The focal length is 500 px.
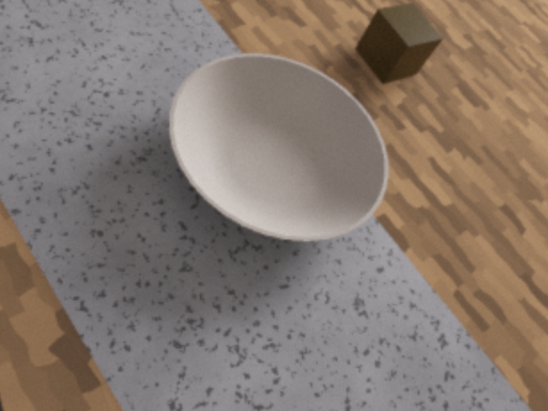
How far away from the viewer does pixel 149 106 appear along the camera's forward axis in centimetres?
39.4

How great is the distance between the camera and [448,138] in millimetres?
489

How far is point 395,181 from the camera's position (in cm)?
43.7

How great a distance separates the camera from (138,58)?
16.38 inches

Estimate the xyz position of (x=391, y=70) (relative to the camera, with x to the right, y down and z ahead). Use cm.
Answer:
(11.6, -13.2, 48.3)

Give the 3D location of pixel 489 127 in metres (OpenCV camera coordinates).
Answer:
(0.228, -0.082, 0.518)

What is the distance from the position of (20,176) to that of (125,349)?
137mm

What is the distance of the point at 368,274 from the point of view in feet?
1.24

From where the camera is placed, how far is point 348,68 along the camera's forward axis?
49.5cm

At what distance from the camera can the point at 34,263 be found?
0.31m

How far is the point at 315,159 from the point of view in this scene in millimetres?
414
